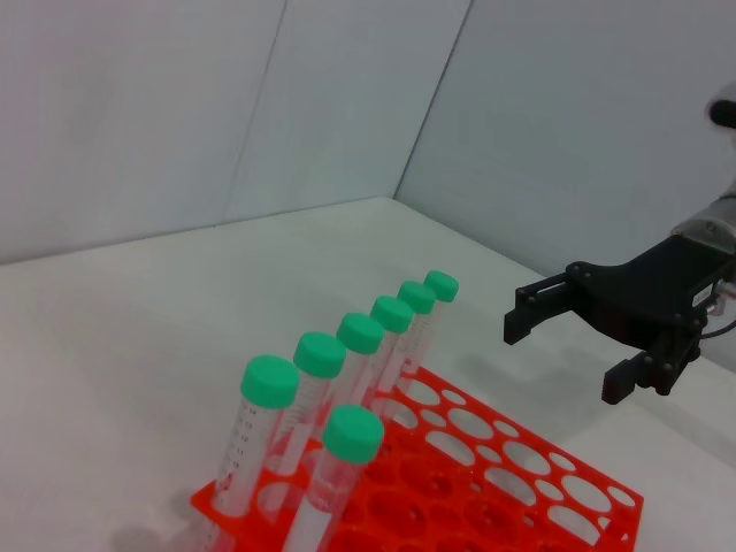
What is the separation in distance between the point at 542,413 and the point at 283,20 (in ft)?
1.298

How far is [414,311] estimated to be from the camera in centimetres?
38.9

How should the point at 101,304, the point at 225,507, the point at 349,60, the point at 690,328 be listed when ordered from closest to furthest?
the point at 225,507 < the point at 690,328 < the point at 101,304 < the point at 349,60

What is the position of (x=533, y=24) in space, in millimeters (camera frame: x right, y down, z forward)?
(216, -320, 888)

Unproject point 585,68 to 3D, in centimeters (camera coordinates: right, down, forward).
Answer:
(27.7, -26.0, 87.1)

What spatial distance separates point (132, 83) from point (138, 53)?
2.1 cm

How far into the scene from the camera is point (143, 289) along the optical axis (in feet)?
1.684

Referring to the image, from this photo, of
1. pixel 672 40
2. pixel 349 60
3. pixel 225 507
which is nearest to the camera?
pixel 225 507

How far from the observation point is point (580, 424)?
0.582 m

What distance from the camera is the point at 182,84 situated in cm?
53.6

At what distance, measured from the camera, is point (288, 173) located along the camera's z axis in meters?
0.737

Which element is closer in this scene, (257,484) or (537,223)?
(257,484)

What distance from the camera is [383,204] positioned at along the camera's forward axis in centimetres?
96.0

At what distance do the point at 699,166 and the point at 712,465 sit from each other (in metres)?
0.388

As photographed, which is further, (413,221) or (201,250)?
(413,221)

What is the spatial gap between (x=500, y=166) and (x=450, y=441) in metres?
0.599

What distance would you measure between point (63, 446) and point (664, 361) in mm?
332

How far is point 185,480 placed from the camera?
360 millimetres

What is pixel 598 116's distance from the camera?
0.876m

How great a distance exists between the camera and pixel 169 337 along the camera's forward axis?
1.544 ft

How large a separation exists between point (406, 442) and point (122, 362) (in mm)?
180

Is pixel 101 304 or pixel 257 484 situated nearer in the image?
pixel 257 484

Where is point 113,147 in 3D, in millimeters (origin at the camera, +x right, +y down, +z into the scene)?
(-178, -95, 507)
